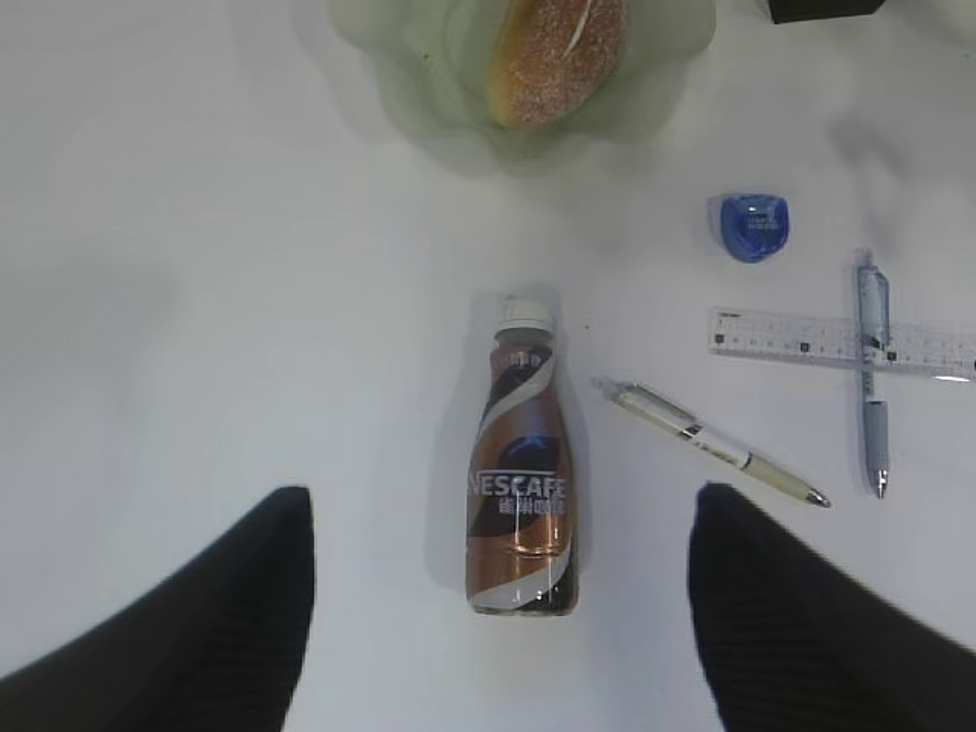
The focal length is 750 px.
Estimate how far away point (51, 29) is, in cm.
45.8
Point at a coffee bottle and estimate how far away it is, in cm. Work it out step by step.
Pixel: (522, 475)
Endpoints: (522, 301), (522, 613)
Apparent size = 613 - 301 = 312 px
Physical size ≈ 16.2 cm
Distance from the camera = focal length × physical size / apparent size = 750 × 16.2 / 312 = 38.9 cm
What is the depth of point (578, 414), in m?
0.439
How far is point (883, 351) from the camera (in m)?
0.452
